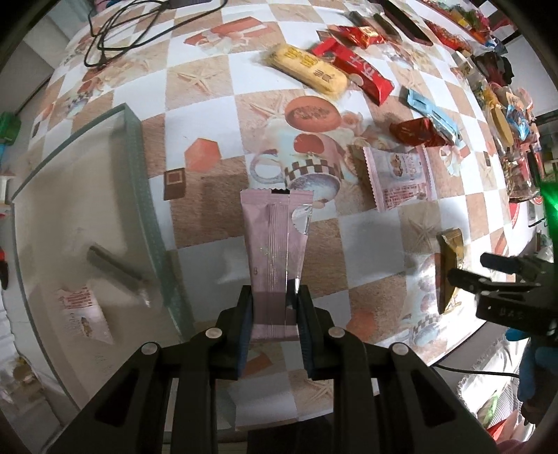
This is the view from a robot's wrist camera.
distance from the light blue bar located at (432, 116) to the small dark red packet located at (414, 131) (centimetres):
7.2
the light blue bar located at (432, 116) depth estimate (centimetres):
18.4
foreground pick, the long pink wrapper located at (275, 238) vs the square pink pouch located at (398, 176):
long pink wrapper
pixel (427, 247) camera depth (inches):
7.9
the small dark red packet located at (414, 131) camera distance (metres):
0.168
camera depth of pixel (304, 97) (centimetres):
17.7
